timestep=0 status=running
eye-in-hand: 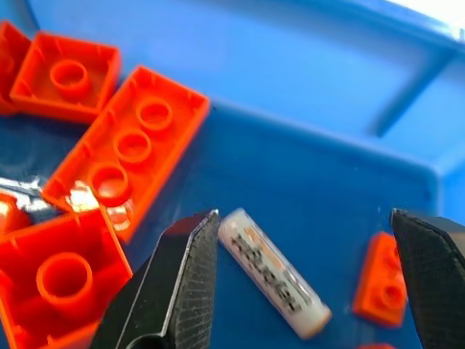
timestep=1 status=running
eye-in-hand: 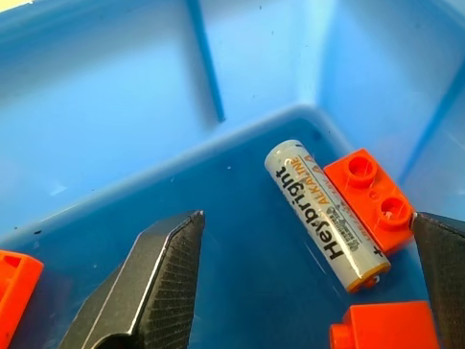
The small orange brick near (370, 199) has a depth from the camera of 12 cm.
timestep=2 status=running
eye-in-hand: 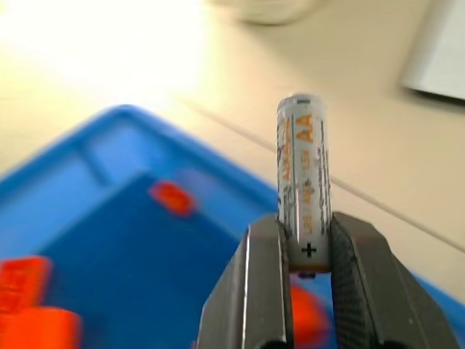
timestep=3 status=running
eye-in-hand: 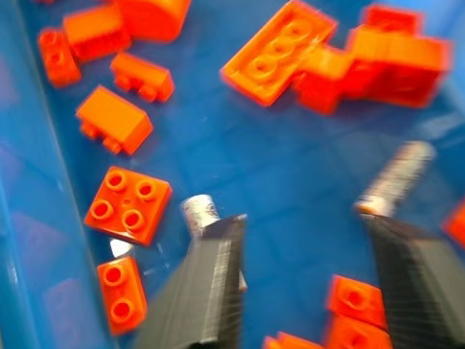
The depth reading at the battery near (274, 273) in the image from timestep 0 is 13 cm.
